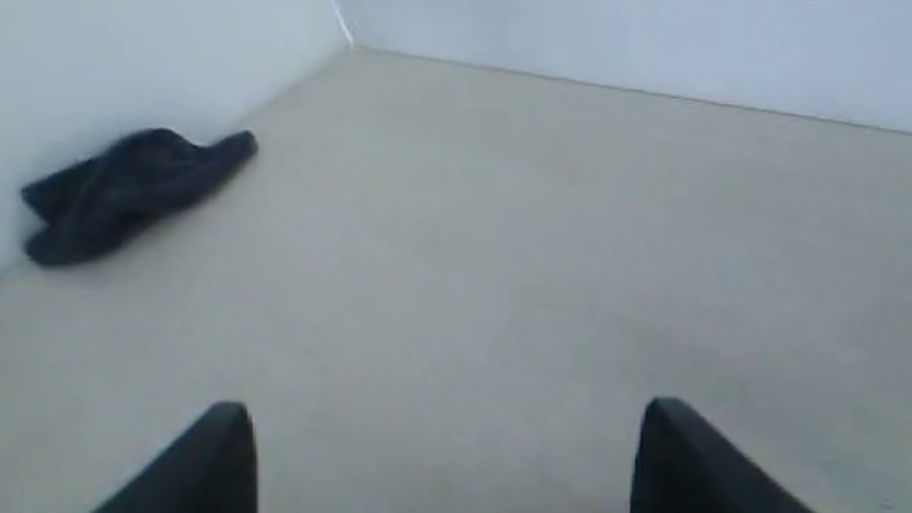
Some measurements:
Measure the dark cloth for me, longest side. Somewhere around 21 centimetres.
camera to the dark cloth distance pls Roughly 77 centimetres from the viewpoint.
